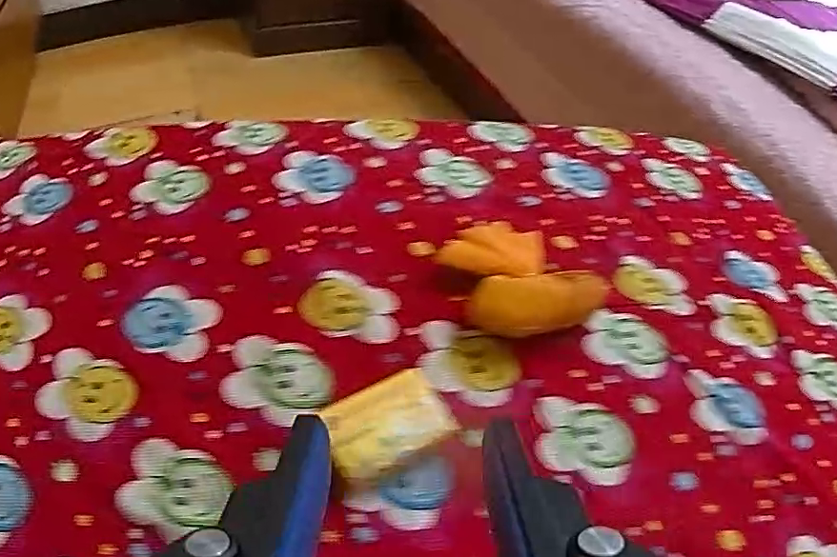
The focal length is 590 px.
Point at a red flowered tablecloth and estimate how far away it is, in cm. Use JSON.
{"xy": [40, 378], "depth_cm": 18.8}
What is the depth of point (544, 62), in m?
1.057
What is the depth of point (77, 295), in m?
0.217
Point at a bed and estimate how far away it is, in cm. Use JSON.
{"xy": [755, 54], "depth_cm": 89.6}
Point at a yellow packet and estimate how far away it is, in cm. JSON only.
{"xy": [388, 432], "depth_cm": 18.0}
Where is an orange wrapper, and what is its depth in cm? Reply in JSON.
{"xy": [517, 289], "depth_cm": 22.0}
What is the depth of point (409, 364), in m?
0.219
